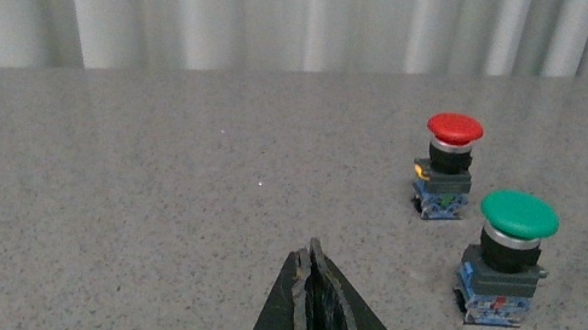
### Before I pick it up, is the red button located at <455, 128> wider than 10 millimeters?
yes

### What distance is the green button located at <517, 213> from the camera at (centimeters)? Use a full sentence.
Looking through the camera, the green button located at <517, 213> is about 25.1 centimeters away.

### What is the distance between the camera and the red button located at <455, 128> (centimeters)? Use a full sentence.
The depth of the red button located at <455, 128> is 34.2 centimeters.

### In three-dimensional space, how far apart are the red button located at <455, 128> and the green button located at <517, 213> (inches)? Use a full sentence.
The 3D distance between the red button located at <455, 128> and the green button located at <517, 213> comes to 4.1 inches.

